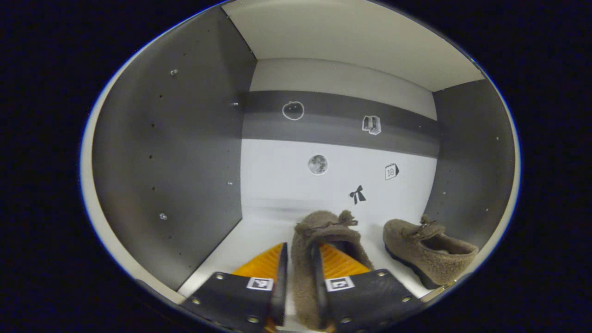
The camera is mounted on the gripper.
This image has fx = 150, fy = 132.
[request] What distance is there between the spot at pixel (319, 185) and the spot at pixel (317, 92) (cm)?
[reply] approximately 22.7 centimeters
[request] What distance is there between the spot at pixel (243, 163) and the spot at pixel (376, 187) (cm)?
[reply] approximately 30.6 centimeters
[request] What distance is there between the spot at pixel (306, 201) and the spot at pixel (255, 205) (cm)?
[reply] approximately 11.4 centimeters
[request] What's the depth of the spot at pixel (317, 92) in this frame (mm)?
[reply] approximately 275 millimeters
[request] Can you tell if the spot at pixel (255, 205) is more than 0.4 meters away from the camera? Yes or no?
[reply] no
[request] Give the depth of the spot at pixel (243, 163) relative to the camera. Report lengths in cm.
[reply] approximately 30.0 centimeters
